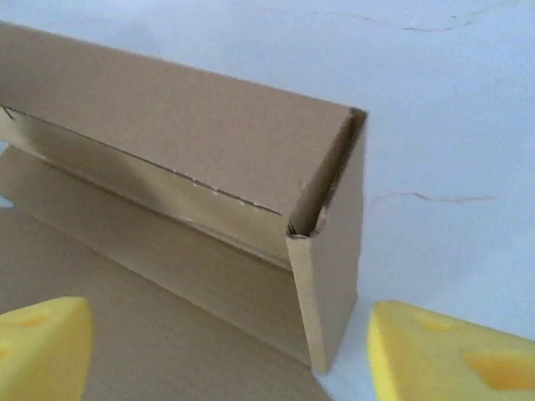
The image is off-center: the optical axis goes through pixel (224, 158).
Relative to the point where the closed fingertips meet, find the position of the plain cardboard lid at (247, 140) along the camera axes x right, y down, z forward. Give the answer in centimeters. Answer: 0.6, -3.9, 5.3
